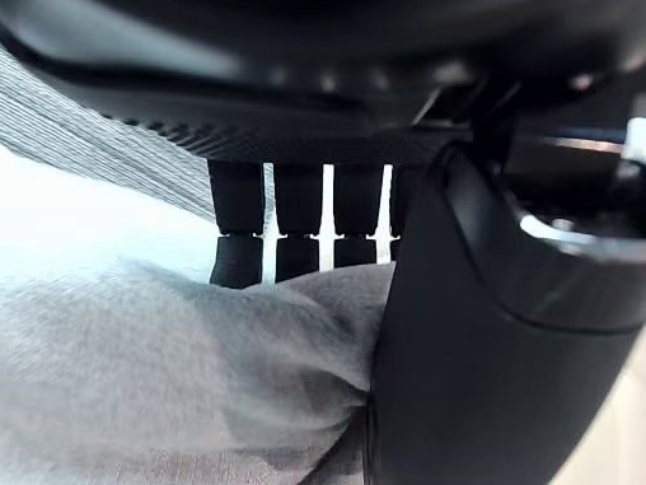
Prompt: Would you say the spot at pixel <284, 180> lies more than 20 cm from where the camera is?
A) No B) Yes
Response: A

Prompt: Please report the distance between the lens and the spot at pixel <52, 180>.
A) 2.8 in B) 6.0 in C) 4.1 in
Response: B

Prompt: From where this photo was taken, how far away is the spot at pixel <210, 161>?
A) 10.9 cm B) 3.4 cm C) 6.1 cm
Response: A

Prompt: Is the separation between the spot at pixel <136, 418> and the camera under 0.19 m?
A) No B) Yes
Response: B

